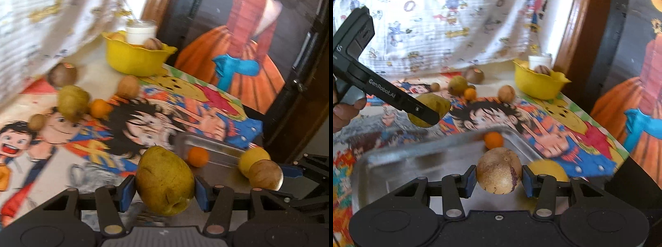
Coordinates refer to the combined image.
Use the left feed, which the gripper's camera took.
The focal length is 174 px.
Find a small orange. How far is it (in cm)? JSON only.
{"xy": [100, 108], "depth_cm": 27.1}
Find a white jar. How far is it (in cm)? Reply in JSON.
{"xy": [141, 32], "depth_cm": 38.1}
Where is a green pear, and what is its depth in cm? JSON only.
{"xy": [164, 182], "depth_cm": 12.4}
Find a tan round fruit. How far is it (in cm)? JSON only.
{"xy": [128, 87], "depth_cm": 34.1}
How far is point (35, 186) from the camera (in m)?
0.153
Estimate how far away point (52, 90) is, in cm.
29.4
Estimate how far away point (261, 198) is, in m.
0.079
